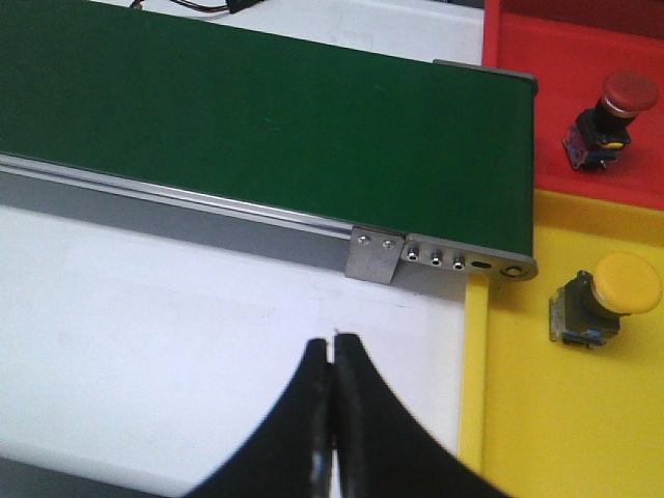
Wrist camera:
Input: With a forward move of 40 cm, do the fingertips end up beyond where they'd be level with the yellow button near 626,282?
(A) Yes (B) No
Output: A
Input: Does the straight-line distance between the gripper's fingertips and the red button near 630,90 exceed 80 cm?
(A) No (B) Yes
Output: A
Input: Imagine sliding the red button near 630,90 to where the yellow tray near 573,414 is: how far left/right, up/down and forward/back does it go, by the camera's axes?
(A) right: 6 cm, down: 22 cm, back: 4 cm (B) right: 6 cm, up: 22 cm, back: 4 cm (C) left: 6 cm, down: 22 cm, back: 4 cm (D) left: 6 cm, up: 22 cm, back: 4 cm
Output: C
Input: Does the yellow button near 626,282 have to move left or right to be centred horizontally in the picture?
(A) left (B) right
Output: A
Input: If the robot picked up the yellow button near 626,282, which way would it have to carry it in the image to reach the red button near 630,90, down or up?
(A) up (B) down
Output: A
